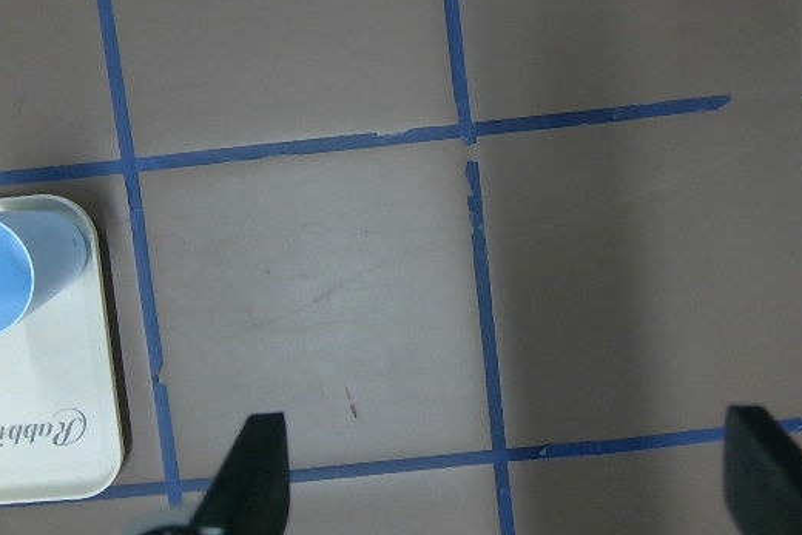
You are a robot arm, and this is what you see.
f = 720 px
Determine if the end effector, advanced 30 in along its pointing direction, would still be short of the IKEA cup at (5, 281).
No
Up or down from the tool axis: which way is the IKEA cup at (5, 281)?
Move down.
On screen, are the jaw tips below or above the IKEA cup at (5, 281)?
In the camera image, the jaw tips are below the IKEA cup at (5, 281).
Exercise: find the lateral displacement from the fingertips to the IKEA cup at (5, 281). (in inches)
It's 12.3 in to the left.
